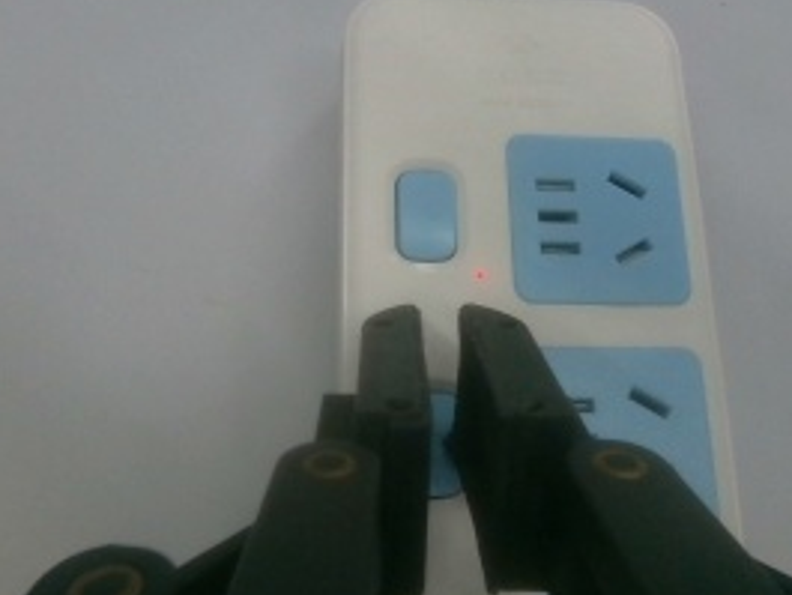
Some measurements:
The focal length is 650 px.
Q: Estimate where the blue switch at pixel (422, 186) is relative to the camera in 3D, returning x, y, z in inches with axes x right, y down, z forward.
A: (0.3, -1.0, 4.9)
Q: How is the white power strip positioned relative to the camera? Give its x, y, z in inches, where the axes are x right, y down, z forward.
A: (1.1, -0.9, 4.9)
